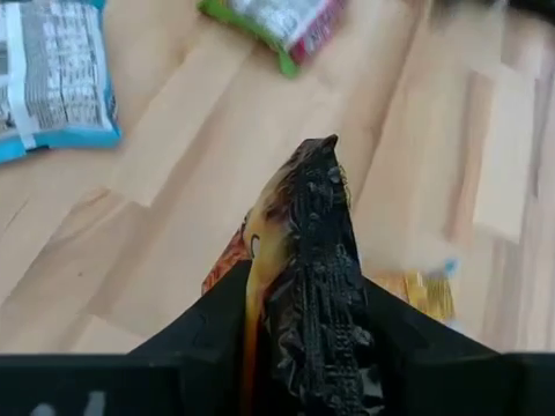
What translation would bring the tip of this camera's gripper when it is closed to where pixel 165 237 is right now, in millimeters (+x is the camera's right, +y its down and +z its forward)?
(-81, 1, 145)

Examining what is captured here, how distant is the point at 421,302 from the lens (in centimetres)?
22.8

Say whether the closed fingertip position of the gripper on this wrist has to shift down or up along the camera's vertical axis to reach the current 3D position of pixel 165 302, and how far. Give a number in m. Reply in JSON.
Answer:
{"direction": "down", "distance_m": 0.041}

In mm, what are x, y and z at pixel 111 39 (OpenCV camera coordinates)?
(-144, -145, 316)

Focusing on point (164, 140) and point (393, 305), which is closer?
point (393, 305)

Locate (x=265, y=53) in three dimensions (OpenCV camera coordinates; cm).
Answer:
(-1.2, -14.0, 34.3)

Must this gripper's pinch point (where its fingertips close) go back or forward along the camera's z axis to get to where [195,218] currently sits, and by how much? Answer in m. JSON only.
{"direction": "forward", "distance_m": 0.154}

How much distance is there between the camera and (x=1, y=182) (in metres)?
0.25

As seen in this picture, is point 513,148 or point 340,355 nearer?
point 340,355

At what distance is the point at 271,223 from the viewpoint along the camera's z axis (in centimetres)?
8.8

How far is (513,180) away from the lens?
0.33 metres

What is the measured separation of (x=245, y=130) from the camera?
11.94 inches

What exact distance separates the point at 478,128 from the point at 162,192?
0.28 metres

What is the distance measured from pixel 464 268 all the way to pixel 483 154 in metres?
0.11

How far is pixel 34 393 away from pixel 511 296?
12.67 inches

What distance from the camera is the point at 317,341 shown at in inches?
2.50

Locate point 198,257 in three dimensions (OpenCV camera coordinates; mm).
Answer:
(-54, 33, 253)

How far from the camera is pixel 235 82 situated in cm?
32.2

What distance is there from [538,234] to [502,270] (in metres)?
0.05

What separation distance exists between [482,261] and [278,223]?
26.1 centimetres

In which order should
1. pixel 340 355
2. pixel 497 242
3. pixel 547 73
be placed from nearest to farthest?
pixel 340 355, pixel 497 242, pixel 547 73

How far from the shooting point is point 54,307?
0.22 meters

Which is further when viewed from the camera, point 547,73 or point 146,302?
point 547,73

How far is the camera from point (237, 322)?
7.0cm

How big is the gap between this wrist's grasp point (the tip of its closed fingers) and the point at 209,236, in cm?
16.0

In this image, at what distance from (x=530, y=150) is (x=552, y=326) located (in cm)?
15.8

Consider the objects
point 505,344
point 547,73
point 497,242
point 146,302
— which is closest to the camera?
point 146,302
